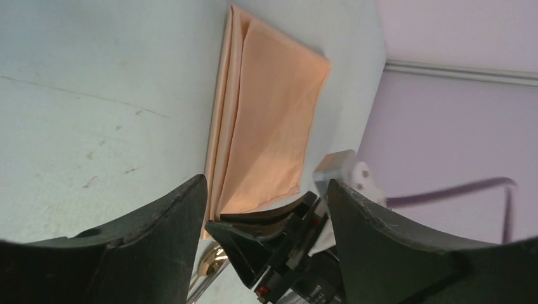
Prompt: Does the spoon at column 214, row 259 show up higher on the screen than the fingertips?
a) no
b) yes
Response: a) no

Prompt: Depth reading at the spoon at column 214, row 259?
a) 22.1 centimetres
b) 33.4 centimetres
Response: b) 33.4 centimetres

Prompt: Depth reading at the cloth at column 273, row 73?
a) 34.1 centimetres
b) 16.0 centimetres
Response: a) 34.1 centimetres

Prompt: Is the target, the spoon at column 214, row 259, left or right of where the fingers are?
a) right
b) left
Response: b) left

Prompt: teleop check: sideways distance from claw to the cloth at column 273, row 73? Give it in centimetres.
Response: Right: 0.6 centimetres

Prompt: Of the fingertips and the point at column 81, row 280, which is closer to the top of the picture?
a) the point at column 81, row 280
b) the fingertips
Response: b) the fingertips

